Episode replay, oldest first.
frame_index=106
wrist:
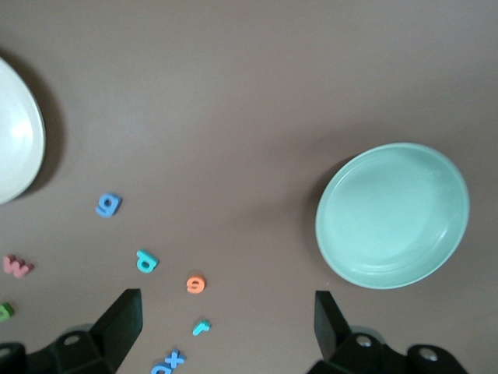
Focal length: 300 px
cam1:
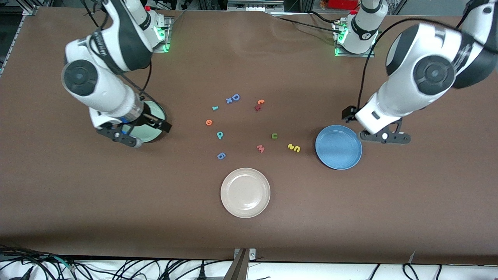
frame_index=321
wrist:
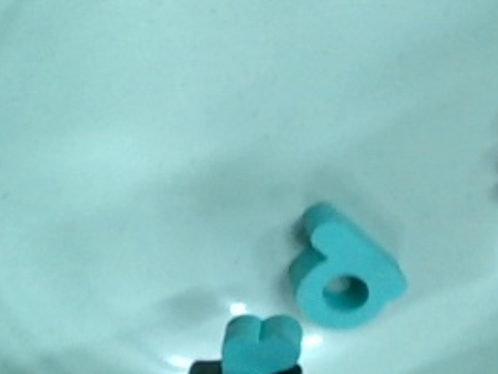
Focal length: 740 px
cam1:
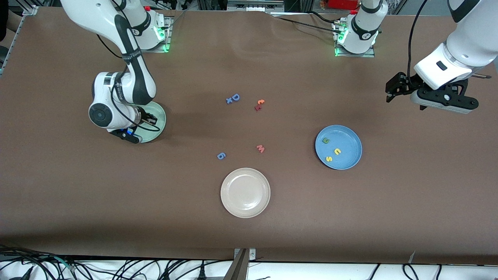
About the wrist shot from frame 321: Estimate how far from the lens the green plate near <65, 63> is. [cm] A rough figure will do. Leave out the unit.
15

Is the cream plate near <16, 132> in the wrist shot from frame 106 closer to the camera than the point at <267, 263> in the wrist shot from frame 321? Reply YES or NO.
NO

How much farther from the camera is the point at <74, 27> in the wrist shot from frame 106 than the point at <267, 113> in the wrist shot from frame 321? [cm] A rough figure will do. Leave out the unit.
20

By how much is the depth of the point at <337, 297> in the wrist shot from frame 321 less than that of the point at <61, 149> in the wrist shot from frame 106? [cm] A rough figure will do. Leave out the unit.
21

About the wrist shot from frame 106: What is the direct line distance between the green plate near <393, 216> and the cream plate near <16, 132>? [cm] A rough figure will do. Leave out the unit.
50

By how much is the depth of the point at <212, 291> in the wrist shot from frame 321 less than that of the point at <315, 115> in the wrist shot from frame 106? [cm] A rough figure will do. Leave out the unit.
20

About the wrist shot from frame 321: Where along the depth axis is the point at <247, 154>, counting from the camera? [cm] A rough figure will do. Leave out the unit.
16

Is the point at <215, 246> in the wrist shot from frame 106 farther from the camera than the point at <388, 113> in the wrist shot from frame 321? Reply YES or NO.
YES

